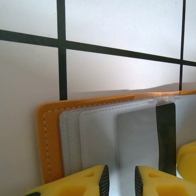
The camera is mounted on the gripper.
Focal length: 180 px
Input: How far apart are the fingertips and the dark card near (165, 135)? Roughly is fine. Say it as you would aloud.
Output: Five centimetres
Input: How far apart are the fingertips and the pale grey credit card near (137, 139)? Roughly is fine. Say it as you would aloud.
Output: Two centimetres
